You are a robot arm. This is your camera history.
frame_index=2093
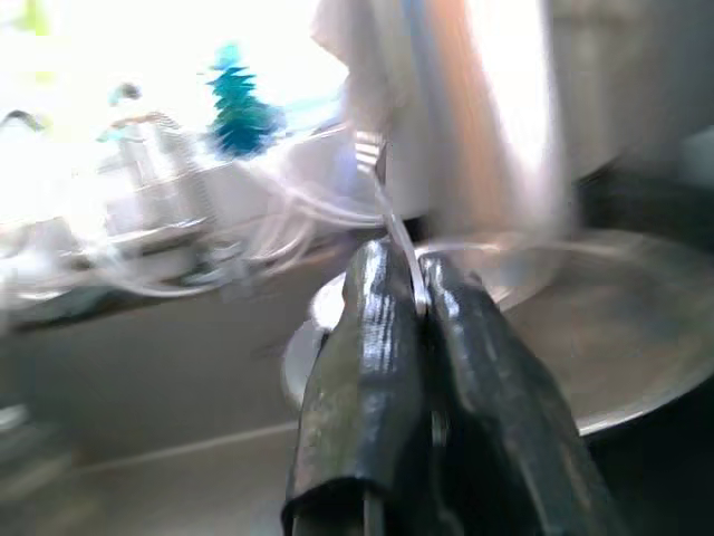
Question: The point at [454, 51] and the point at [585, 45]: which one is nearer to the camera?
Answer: The point at [454, 51]

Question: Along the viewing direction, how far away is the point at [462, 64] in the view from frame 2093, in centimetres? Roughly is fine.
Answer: Approx. 27 centimeters

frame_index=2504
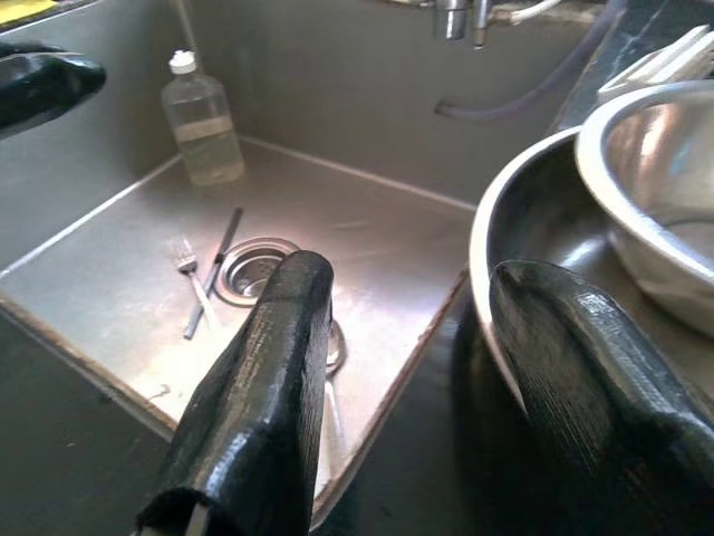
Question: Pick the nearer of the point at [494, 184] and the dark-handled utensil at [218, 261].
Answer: The point at [494, 184]

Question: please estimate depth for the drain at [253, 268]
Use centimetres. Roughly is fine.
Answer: Approx. 51 centimeters

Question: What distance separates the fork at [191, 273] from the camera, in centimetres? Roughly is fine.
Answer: Approx. 50 centimeters

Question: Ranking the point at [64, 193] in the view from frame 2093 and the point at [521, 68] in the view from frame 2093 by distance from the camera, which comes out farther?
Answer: The point at [64, 193] in the view from frame 2093

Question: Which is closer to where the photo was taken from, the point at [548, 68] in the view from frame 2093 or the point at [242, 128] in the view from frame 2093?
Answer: The point at [548, 68] in the view from frame 2093

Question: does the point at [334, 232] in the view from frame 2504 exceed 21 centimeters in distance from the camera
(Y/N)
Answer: Y

